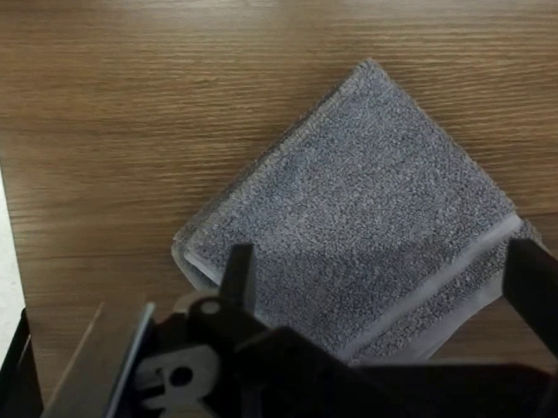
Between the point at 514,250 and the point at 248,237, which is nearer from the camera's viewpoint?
the point at 514,250

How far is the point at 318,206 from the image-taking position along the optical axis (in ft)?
0.989

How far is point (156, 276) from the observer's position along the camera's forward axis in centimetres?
33.6

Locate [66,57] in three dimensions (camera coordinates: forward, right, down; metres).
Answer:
(0.300, -0.133, -0.096)

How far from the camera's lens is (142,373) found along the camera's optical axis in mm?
98

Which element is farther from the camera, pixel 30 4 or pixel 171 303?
pixel 171 303

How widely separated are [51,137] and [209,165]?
0.343ft

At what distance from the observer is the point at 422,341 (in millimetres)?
326

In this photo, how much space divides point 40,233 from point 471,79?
0.307 m

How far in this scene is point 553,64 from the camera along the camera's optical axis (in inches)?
11.12

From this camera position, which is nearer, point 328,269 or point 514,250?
point 514,250

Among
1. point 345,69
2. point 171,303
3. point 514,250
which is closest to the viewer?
point 514,250

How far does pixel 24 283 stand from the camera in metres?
0.342

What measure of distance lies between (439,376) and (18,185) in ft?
1.033

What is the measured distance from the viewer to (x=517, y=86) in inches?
11.31

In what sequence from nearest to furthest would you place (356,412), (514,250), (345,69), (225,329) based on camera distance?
(356,412)
(225,329)
(514,250)
(345,69)

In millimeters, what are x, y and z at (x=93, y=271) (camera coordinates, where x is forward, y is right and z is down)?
(338, -131, 45)

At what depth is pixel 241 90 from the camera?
300 millimetres

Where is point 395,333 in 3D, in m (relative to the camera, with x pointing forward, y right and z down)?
(0.325, 0.082, 0.089)

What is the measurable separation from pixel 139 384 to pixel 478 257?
26.3 cm

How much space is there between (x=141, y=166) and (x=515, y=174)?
25.1 centimetres

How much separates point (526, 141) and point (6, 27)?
13.29 inches

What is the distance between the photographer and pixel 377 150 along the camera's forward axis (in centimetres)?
28.9
